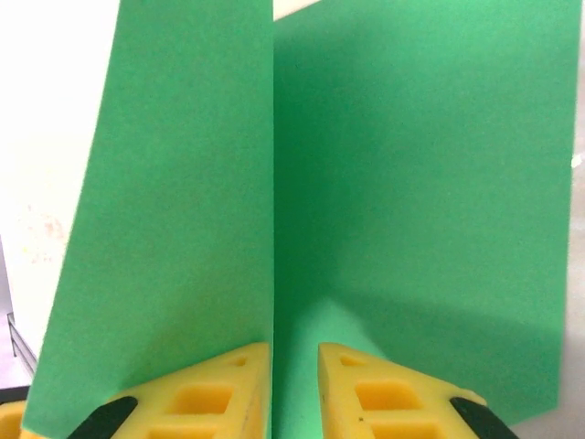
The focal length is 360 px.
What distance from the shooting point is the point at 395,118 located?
87mm

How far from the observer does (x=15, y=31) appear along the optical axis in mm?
291

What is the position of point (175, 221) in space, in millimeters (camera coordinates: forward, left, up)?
(74, 24, 0)

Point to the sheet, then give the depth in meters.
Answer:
(393, 183), 0.090 meters

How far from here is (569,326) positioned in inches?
2.74

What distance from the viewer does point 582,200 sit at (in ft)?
0.214

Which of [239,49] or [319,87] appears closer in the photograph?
[239,49]

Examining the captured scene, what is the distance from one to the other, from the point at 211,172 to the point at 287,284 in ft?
0.182

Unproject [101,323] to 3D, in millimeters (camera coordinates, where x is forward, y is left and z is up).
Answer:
(67, 36, -19)

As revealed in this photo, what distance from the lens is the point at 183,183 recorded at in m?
0.074

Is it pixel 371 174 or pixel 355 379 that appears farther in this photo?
pixel 371 174

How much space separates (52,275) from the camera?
1.092ft

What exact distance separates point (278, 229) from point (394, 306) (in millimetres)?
45

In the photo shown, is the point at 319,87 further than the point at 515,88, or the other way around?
the point at 319,87

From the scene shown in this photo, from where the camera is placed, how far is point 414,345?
0.092 meters

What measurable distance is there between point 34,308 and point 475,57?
494 millimetres

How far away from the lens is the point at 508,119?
0.071 m

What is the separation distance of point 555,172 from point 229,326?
0.076 m
